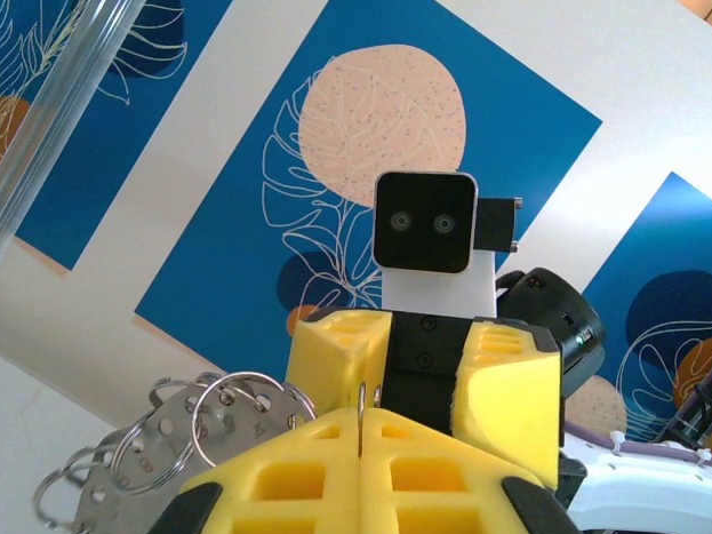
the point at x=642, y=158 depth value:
64.0 centimetres
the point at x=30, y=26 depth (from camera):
53.2 centimetres
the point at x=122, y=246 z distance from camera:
66.6 centimetres
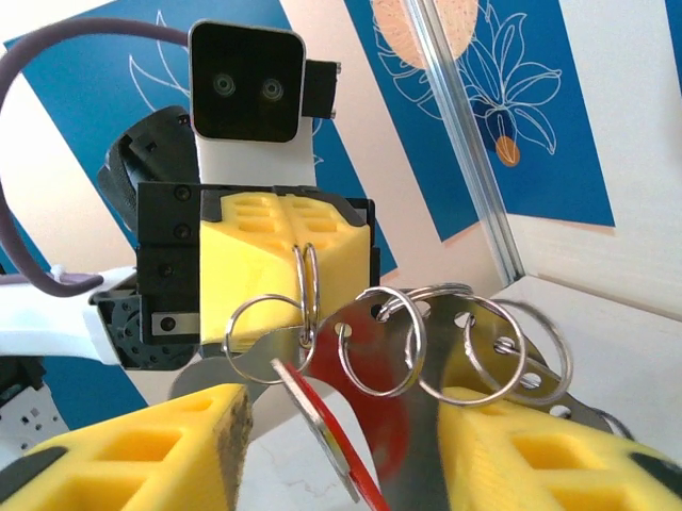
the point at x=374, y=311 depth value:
9.2 centimetres
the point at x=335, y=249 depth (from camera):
10.7 centimetres
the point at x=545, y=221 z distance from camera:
76.5 centimetres
